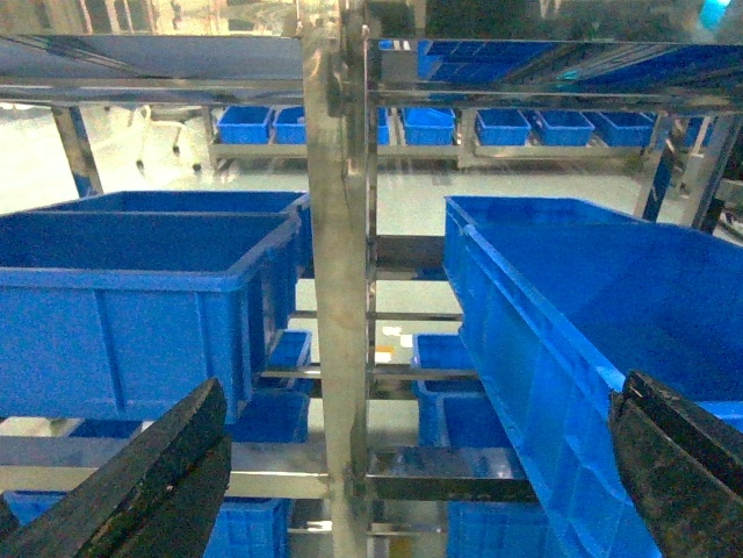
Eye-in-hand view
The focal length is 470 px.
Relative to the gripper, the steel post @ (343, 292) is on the left.
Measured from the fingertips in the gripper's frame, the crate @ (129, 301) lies 25.0cm to the left, 17.1cm down and 30.8cm forward.
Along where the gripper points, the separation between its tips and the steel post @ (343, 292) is 22.2cm.
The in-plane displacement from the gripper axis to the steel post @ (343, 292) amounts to 3.6cm to the left and 10.9cm down.
